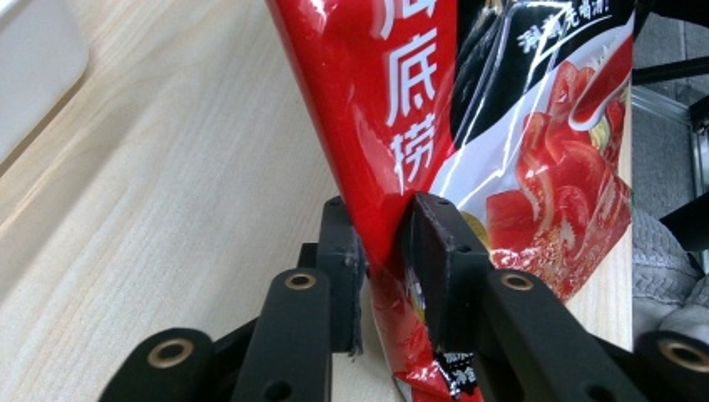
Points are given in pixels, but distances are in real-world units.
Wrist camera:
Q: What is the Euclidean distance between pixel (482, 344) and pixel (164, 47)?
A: Going straight from pixel (482, 344) to pixel (164, 47) covers 18.9 cm.
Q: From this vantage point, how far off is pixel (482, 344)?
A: The estimated depth of pixel (482, 344) from the camera is 7.0 cm.
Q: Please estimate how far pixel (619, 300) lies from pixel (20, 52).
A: The 3D distance between pixel (619, 300) and pixel (20, 52) comes to 26.1 cm.
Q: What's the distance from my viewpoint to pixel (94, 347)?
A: From the viewpoint of this photo, pixel (94, 347) is 12.5 cm away.
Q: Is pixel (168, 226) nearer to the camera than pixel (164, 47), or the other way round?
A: Depth-wise, of pixel (164, 47) and pixel (168, 226), the nearer is pixel (168, 226).
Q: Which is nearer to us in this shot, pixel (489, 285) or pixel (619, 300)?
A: Between pixel (489, 285) and pixel (619, 300), the one closer to the camera is pixel (489, 285).
